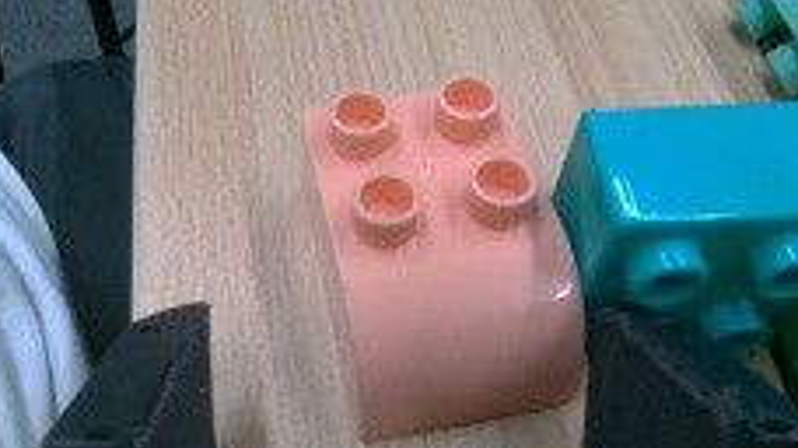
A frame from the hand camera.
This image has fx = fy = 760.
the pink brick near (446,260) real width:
3 cm
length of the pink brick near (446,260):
5 cm
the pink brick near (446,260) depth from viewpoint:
10 cm
